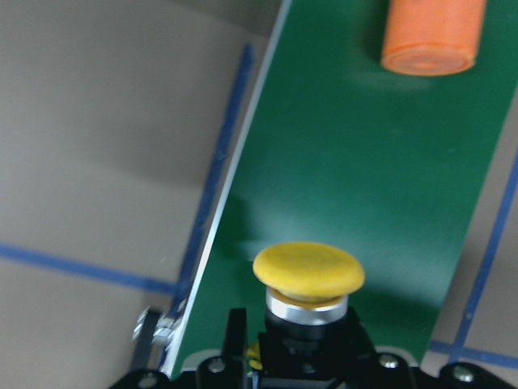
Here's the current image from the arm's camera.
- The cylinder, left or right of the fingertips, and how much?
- The lateral offset of the cylinder from the gripper fingertips is 2.6 in right.
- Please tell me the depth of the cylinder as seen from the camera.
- The distance between the lens and the cylinder is 6.8 in.
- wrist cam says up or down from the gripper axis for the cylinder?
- Seen from the hand camera, aiming at the cylinder calls for a shift up.
